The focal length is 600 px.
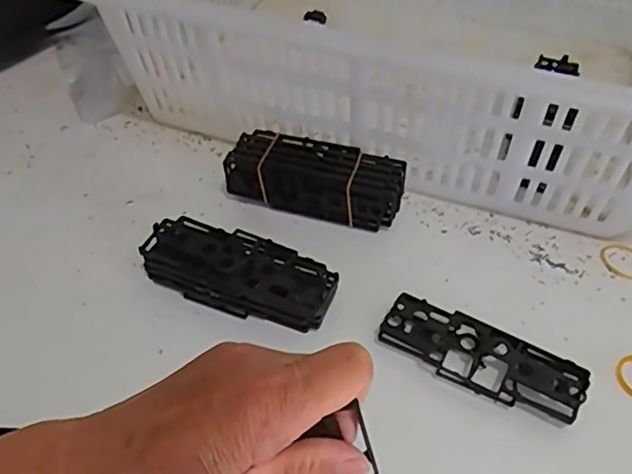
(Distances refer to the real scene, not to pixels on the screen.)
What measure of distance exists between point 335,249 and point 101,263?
169mm

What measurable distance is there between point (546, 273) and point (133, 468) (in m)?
0.324

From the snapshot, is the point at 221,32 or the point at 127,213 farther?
the point at 127,213

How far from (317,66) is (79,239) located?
0.694ft

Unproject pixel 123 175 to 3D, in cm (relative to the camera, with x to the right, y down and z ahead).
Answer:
(-15.9, -5.1, 49.2)

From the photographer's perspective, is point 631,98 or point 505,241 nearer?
point 631,98

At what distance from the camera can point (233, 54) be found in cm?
43.2

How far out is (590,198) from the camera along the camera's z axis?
420mm

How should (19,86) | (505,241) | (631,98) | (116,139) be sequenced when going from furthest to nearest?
(19,86) > (116,139) > (505,241) > (631,98)

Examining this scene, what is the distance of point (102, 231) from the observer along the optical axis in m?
0.448

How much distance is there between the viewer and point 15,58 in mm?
609

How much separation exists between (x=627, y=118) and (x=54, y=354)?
1.299ft

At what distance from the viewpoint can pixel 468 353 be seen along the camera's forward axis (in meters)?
0.372

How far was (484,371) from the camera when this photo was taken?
365mm

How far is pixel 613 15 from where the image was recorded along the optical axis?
61.9 cm

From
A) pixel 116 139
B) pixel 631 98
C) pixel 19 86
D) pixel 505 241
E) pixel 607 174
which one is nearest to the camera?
pixel 631 98

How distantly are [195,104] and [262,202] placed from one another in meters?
0.132

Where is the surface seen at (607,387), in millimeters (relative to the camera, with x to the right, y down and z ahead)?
(177, 92, 362)

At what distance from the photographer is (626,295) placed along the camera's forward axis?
16.21 inches

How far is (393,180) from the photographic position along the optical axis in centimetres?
43.5

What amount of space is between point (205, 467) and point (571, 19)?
62.7cm

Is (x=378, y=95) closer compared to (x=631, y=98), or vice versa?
(x=631, y=98)

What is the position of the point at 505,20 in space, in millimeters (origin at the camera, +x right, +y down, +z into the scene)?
(216, -246, 677)
